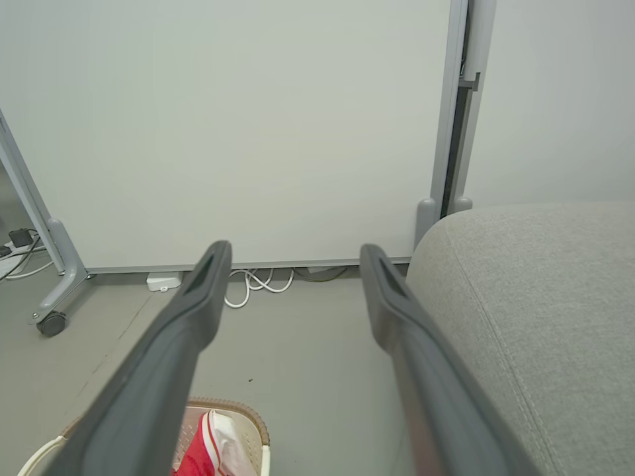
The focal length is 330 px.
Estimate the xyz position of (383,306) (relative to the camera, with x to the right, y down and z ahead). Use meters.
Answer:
(0.016, 0.017, 0.080)

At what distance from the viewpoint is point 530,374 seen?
24.6 centimetres

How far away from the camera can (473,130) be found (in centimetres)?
65.8

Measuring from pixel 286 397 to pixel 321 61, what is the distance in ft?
2.06

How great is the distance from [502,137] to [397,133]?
21.1 cm

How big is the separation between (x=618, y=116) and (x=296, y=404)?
2.722ft

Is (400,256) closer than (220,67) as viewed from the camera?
No

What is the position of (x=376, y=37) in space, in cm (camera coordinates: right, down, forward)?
(10.5, -35.9, 57.5)

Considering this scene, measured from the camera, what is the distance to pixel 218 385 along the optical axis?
2.039 ft

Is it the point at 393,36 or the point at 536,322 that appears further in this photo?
the point at 393,36

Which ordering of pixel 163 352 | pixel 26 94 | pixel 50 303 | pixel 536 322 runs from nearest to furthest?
pixel 163 352, pixel 536 322, pixel 26 94, pixel 50 303

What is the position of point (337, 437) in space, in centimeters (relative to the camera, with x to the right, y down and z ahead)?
(3.3, 33.0, 53.1)

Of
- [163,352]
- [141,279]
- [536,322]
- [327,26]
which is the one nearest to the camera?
[163,352]

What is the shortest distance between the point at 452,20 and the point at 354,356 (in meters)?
0.65

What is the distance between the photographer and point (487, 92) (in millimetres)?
620

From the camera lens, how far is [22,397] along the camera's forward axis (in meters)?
0.60

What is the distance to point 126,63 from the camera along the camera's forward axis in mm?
594

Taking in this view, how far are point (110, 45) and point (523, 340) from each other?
786 mm

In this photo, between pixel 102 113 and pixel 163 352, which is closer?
pixel 163 352

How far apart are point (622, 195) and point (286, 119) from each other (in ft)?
2.46

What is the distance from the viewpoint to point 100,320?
786 mm

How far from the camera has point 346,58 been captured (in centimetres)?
59.3

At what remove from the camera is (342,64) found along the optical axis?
0.60 metres
